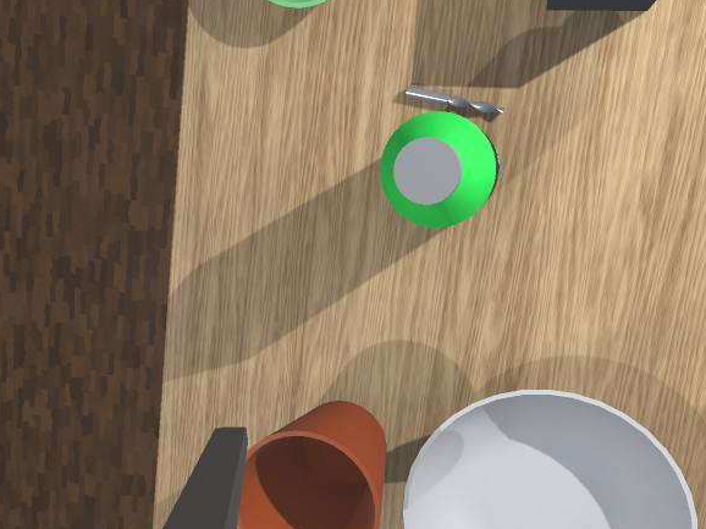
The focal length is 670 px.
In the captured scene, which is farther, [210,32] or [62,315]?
[62,315]

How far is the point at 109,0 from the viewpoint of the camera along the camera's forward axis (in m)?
1.185

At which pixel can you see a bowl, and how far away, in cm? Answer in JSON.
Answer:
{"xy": [546, 486], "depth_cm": 43.9}

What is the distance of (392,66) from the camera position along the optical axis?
42.7 cm

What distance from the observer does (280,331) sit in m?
0.471

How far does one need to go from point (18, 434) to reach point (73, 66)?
29.00 inches

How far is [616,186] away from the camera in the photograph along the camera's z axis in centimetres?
40.6

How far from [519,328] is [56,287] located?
1096mm

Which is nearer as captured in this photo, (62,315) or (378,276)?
(378,276)

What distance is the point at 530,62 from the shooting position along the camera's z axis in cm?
40.8

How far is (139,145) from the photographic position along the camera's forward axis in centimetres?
121.2

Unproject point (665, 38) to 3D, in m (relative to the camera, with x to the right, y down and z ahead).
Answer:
(0.180, -0.130, 0.389)

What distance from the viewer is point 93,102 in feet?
4.005

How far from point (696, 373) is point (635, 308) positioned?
0.054 m

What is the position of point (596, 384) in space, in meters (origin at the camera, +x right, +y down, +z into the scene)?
(0.154, 0.076, 0.426)

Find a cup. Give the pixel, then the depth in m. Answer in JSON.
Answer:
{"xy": [315, 488], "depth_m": 0.463}

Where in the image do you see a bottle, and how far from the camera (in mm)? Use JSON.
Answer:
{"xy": [439, 169], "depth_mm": 302}

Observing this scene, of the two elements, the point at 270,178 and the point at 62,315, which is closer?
the point at 270,178

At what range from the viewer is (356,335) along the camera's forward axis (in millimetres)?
459

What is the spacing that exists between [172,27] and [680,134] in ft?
3.208
